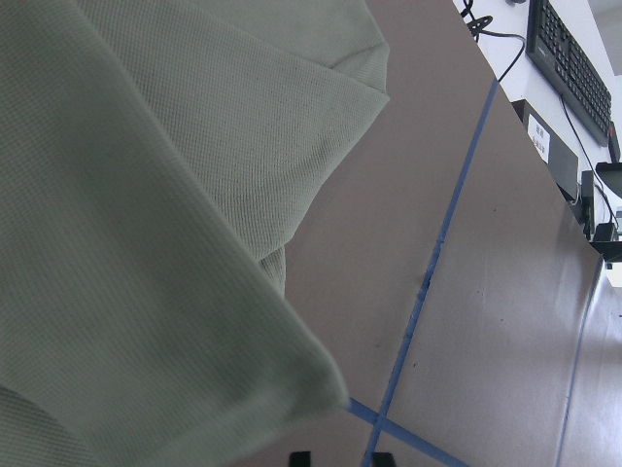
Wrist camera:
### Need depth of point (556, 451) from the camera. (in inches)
approximately 24.0 inches

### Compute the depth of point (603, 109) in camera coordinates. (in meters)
approximately 1.055 meters

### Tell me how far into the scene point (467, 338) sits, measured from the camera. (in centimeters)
approximately 46.5 centimeters

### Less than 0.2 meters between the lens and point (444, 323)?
nope

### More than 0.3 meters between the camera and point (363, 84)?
yep

